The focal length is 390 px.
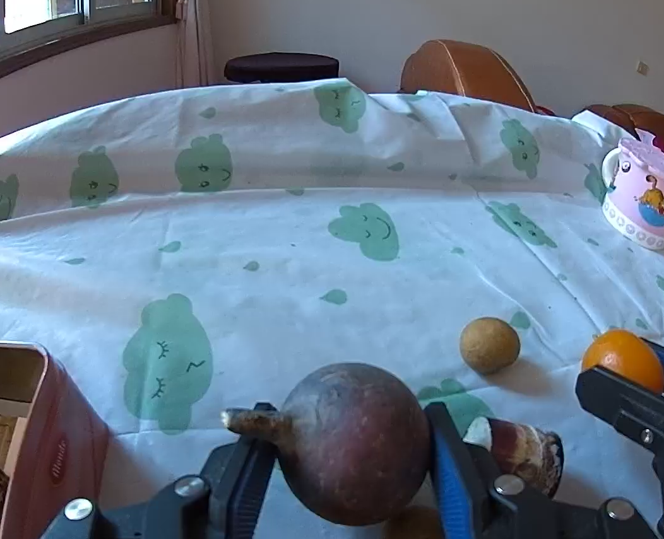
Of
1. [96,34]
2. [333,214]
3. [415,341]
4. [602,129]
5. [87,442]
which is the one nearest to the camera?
[87,442]

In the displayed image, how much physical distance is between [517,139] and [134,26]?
187.1 centimetres

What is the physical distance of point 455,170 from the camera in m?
0.31

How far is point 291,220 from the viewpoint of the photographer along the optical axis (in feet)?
0.82

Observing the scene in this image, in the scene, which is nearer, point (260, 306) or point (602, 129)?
point (260, 306)

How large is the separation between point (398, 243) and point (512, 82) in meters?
1.20

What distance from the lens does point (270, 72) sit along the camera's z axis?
1705mm

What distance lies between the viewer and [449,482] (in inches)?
3.14

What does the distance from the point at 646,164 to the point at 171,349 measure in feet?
1.27

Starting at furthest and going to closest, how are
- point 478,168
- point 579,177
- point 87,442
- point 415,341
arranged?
point 579,177
point 478,168
point 415,341
point 87,442

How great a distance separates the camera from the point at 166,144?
0.27 m

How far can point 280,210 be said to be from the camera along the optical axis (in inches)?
10.19

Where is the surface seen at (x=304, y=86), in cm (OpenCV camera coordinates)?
(-2.5, -16.1, 31.0)

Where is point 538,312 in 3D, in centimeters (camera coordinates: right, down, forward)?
(11.7, 2.2, 19.6)

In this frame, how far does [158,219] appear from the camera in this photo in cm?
24.1

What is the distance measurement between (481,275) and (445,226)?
5.5 cm

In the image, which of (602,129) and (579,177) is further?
(602,129)

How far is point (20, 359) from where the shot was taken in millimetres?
102

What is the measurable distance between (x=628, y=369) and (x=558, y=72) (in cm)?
260.3

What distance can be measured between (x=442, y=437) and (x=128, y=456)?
0.373ft

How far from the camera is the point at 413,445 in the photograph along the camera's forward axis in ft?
0.30

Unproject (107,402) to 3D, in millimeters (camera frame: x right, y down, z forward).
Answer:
(-95, 53, 135)

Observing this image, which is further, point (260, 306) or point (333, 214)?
point (333, 214)
